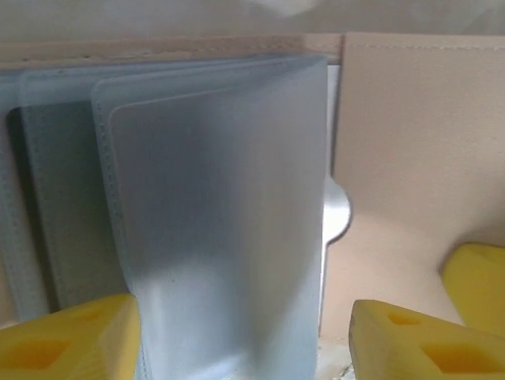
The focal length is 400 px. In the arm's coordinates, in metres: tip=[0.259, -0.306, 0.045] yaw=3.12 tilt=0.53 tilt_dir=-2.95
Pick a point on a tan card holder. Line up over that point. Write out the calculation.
Tan card holder: at (432, 157)
Where the gripper would land: (219, 285)
Gap right in the image ≈ 0.057 m
Gap up in the image ≈ 0.030 m
Image right, in the arm's axes = (cos(yaw), sin(yaw)) = (cos(3.12), sin(3.12)) = (-1.000, 0.022)
Image up, in the arm's axes = (-sin(yaw), cos(yaw)) = (-0.022, -1.000)
Move = gap right × image right + gap up × image up = 0.057 × (-1.000, 0.022) + 0.030 × (-0.022, -1.000) = (-0.058, -0.029) m
New position = tip + move = (0.259, -0.306) + (-0.058, -0.029) = (0.201, -0.335) m
Distance to move = √((-0.058)² + (-0.029)²) = 0.065 m
Lined up to begin with (within 0.02 m)? 0.065 ≥ 0.02, so no
